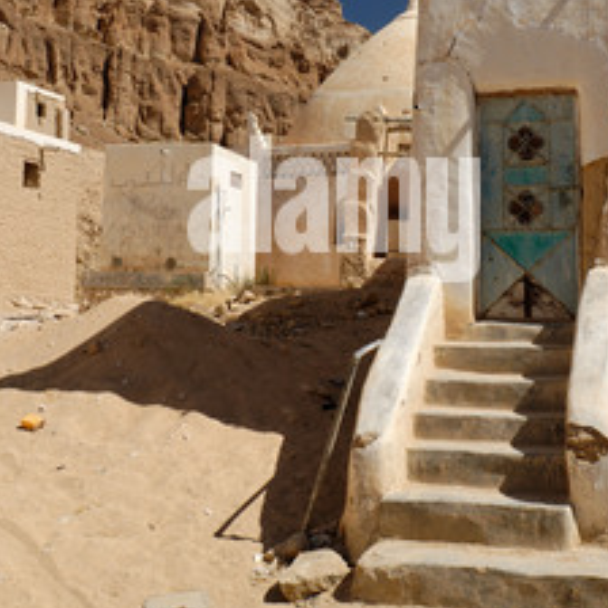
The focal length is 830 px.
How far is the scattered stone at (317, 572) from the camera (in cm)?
412.1
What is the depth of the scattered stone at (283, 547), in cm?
466.0
